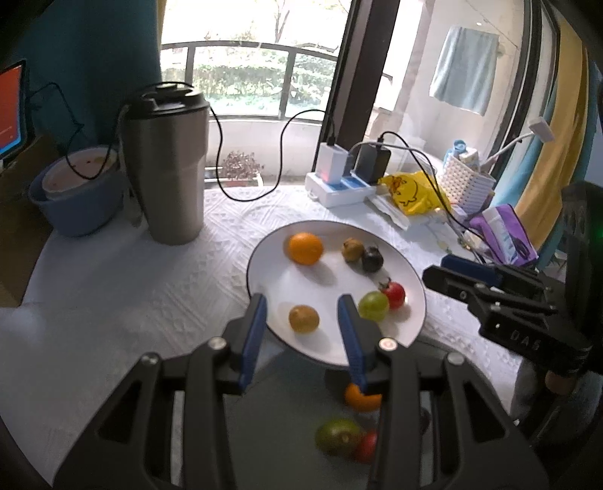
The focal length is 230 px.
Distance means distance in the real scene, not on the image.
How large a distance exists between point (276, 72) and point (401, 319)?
74.39 inches

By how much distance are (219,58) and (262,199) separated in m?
1.629

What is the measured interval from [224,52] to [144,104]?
1.692 m

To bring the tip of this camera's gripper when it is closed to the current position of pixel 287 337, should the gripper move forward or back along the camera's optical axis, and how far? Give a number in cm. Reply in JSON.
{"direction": "forward", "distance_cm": 3.3}

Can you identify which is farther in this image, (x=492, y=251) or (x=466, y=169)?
(x=466, y=169)

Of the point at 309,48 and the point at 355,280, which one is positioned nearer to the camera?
the point at 355,280

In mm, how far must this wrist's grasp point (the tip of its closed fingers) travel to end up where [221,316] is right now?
97

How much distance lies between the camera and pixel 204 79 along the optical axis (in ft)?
4.230

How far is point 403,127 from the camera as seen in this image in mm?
1884

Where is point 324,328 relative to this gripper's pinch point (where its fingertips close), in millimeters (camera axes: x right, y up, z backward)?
(23, -41, -64)

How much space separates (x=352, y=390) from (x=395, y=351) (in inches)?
3.58

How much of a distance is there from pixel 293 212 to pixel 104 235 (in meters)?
0.271

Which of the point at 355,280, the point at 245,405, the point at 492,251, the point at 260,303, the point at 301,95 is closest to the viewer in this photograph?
the point at 260,303

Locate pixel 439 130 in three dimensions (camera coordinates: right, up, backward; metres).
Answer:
(1.205, 0.961, -1.541)

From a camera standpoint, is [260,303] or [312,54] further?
[312,54]

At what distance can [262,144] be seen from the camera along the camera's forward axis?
5.458 ft

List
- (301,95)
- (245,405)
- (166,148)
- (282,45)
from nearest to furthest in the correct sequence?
1. (245,405)
2. (166,148)
3. (282,45)
4. (301,95)

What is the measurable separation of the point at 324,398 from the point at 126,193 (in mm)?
273

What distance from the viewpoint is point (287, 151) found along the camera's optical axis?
1.790 metres

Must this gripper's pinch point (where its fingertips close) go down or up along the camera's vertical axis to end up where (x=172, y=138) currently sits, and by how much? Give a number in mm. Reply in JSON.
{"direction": "up", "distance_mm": 124}

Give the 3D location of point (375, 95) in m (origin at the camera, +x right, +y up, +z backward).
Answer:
(0.148, 0.287, -0.364)

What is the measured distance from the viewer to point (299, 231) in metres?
0.262

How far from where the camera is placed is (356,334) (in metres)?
0.084

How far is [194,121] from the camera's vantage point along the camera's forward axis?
16.7 centimetres

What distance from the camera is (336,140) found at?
1.377ft

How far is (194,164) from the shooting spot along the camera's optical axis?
19.8cm

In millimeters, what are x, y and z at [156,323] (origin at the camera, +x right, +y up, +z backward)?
(-126, -71, -167)
